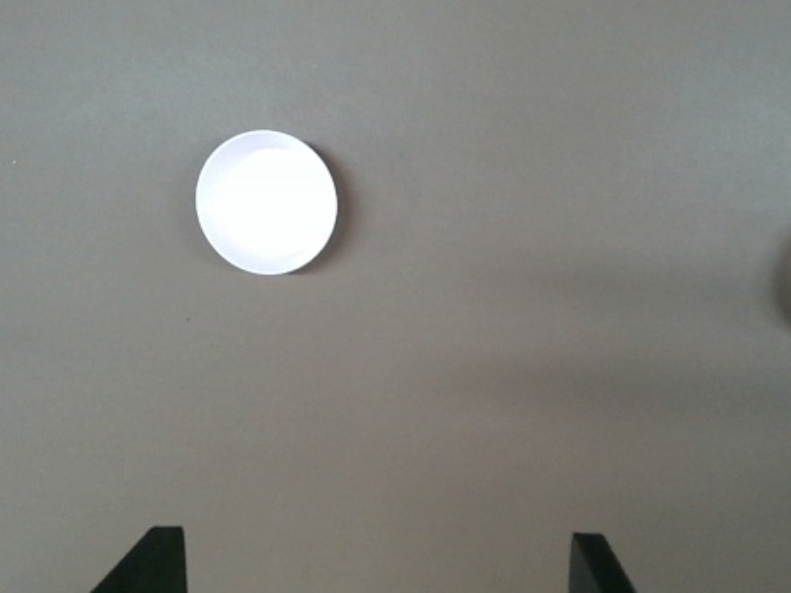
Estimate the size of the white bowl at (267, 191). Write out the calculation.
Physical size ≈ 12.2 cm
Opposite edges: (266, 130), (266, 273)
Size in pixels = 273 - 130 = 143 px
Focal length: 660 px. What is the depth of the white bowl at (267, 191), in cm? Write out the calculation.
Depth = focal length · physical size / size in pixels = 660 · 12.2 / 143 = 56.3 cm
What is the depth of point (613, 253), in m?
0.595
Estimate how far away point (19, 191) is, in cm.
59.7
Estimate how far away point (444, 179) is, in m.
0.586
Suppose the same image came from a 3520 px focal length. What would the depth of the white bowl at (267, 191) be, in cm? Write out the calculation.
Depth = focal length · physical size / size in pixels = 3520 · 12.2 / 143 = 300.3 cm
